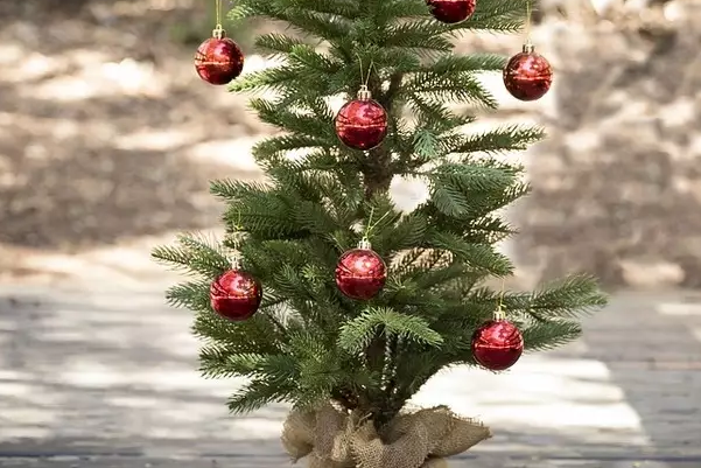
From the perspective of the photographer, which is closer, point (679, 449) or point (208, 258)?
point (208, 258)

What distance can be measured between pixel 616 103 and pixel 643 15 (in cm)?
155

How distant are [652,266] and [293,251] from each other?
4.05 meters

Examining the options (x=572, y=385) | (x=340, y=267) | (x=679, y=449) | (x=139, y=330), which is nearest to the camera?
(x=340, y=267)

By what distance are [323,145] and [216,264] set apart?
0.32 m

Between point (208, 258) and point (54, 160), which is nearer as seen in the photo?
point (208, 258)

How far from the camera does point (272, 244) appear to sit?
2.43 m

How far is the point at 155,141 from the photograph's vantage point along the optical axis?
9509 mm

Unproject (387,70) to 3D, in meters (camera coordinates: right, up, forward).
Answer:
(0.07, 0.32, 2.43)

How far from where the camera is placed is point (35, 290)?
587cm

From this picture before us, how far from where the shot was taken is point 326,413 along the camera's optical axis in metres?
2.52

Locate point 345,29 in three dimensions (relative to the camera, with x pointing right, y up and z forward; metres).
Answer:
(-0.01, 0.40, 2.43)

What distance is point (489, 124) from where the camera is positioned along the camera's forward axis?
9.19 metres

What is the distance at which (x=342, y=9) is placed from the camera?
2.42 metres

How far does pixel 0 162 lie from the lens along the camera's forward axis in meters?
9.10

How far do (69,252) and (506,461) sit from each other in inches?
198

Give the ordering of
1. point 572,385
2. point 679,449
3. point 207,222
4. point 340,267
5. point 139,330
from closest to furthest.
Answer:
point 340,267
point 679,449
point 572,385
point 139,330
point 207,222

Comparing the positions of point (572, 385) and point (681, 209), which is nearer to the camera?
point (572, 385)

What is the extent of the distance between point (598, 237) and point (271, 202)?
572 cm

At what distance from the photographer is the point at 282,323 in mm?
2577

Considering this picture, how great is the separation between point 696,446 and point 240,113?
7.17 meters

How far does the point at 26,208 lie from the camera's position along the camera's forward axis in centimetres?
836

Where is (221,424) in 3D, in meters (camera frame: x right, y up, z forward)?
(-0.34, -0.50, 3.39)
